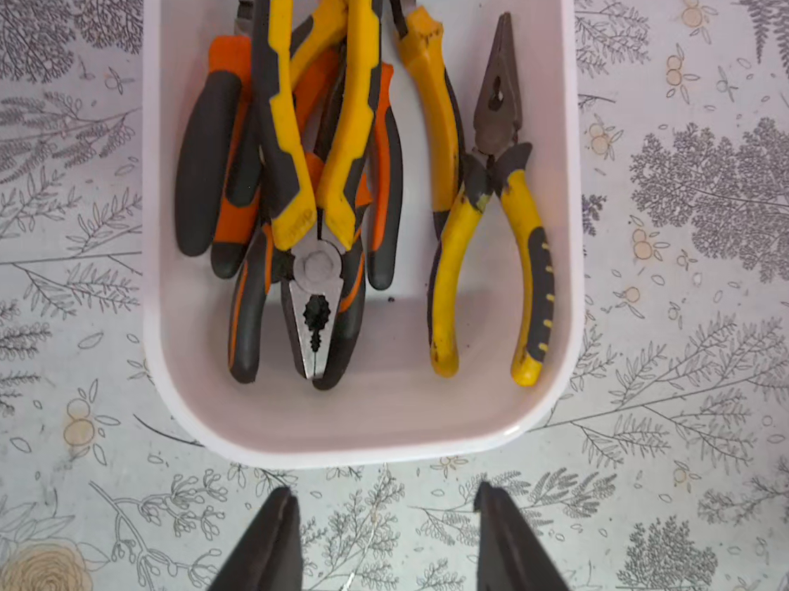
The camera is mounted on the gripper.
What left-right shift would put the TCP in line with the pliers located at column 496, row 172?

right 1.6 in

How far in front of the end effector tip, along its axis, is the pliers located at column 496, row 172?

about 5.3 in

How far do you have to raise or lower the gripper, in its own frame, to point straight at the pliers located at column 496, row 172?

up 0.7 in

